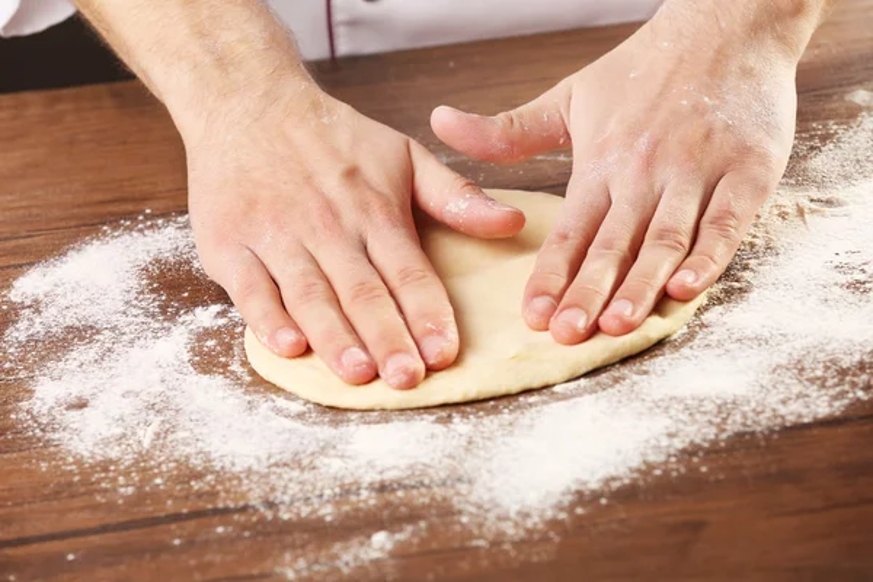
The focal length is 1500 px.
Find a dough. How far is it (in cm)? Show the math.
Location: (480, 326)
Opposite edges: (266, 379), (699, 300)
Apparent size = sqrt((699 - 266)^2 + (379 - 300)^2) = 440 px
True size: about 23.5 cm
Depth = focal length * true size / apparent size = 1500 * 23.5 / 440 = 80.1 cm
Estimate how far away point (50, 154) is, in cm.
110.2
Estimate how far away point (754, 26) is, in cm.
94.8
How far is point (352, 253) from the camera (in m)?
0.849
